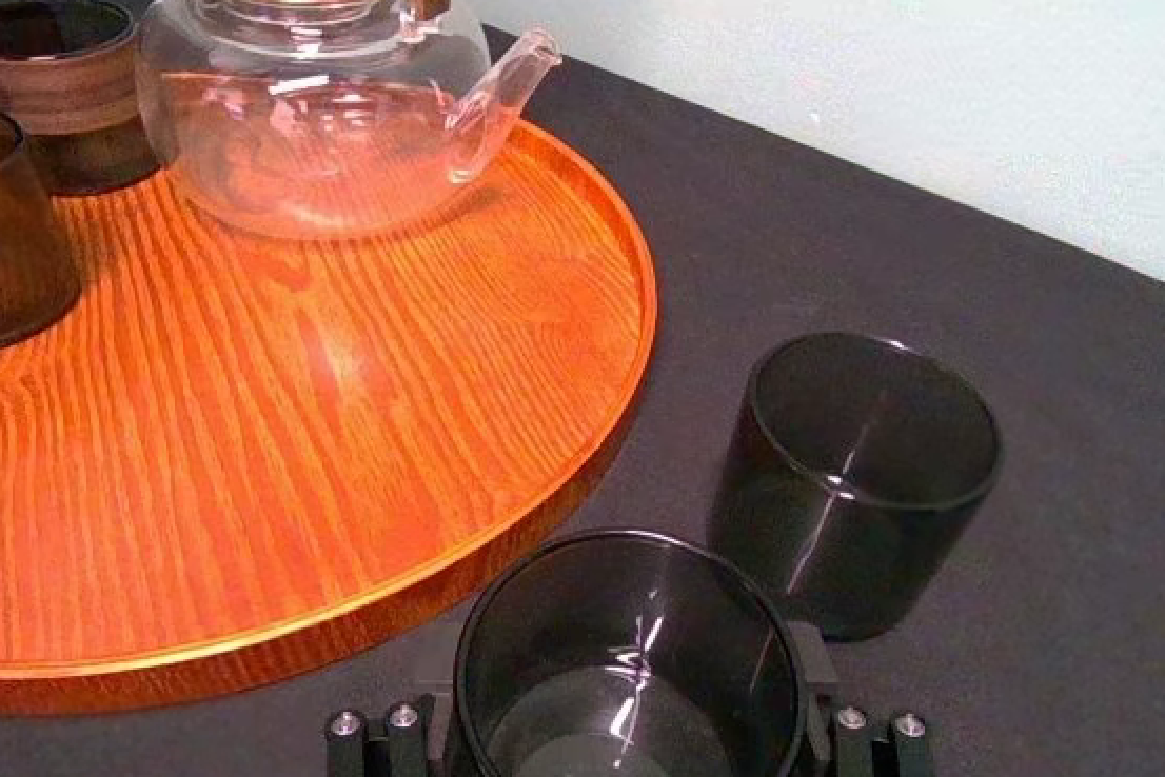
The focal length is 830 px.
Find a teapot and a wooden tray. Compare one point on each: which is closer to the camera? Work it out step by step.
Teapot: at (323, 100), depth ≈ 30.1 cm
Wooden tray: at (272, 451), depth ≈ 25.8 cm
Comparison: 25.8 < 30.1
Closer: wooden tray
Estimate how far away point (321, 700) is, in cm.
20.5
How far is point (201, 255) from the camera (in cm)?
32.9
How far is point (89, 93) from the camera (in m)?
0.325
